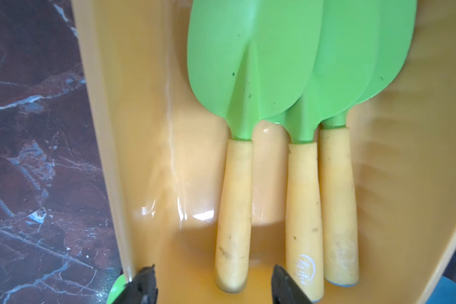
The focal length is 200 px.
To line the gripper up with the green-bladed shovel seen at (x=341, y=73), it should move 73 mm right and 81 mm up.
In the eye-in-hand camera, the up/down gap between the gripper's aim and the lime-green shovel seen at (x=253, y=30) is 100 mm up.
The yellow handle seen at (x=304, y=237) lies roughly 70 mm from the fingertips.
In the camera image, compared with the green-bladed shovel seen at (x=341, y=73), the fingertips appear lower.
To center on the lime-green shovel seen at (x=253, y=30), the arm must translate right.
